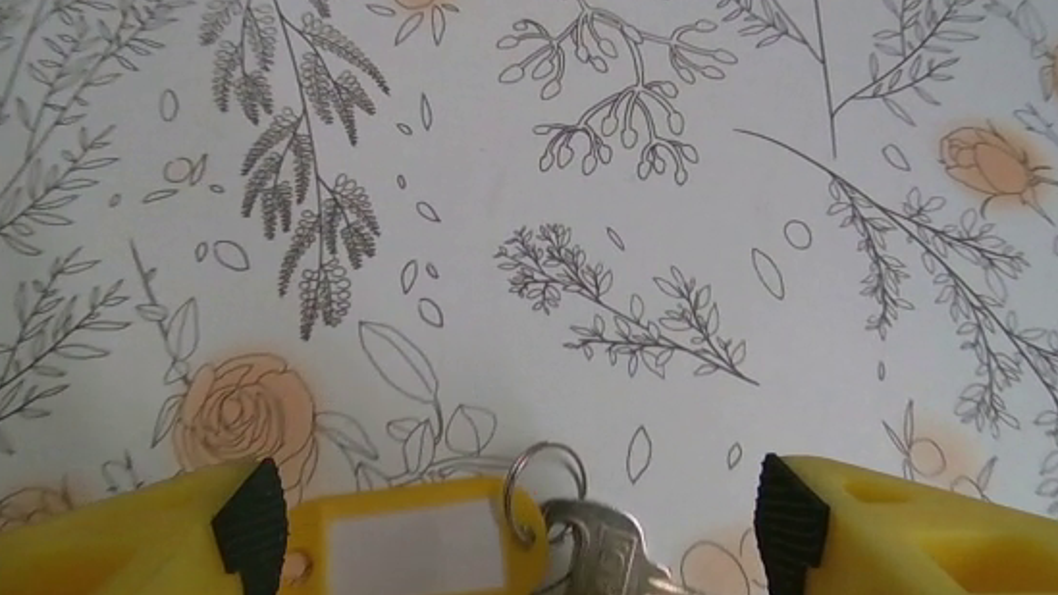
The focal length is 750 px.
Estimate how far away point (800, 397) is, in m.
0.142
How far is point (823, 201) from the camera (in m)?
0.158
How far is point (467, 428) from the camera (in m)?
0.139
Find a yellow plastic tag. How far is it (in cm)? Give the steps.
Pixel: (415, 555)
Edge pixels: (307, 569), (546, 539)
Apparent size = √((546 − 307)² + (569 − 539)²) = 241 px
True size ≈ 4.1 cm
Distance from the camera = focal length × true size / apparent size = 750 × 4.1 / 241 = 12.8 cm
